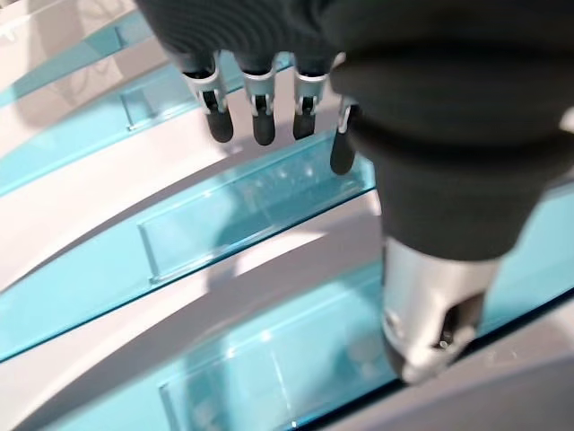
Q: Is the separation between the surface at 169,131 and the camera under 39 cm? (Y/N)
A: Y.
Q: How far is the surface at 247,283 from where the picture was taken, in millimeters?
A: About 157 mm.
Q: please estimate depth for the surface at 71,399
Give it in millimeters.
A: 158 mm, roughly.
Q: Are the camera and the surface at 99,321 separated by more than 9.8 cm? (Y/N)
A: Y.
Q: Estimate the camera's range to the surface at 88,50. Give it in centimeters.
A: Close to 32.4 cm.
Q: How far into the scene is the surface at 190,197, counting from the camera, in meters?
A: That's 0.182 m.
